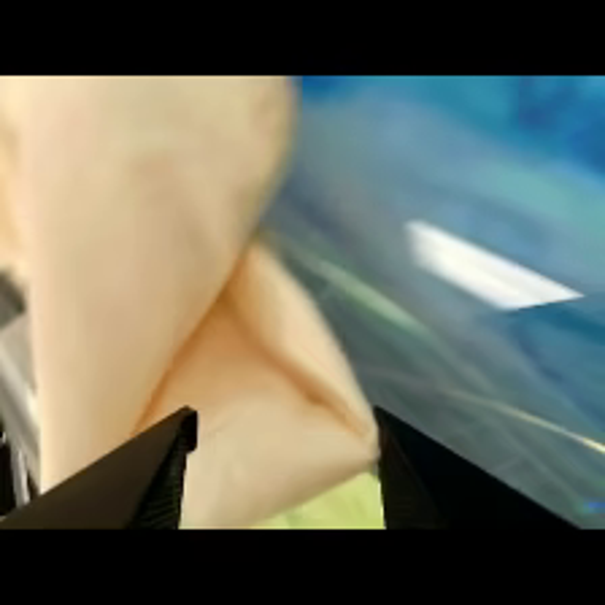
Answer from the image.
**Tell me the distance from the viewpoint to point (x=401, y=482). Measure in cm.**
about 13.8 cm

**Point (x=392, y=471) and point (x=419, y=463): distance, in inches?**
about 0.6 in

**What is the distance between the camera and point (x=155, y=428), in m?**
about 0.148 m

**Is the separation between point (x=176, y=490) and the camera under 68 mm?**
nope

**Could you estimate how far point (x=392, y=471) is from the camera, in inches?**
about 5.6 in

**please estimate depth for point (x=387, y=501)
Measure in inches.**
about 5.9 in

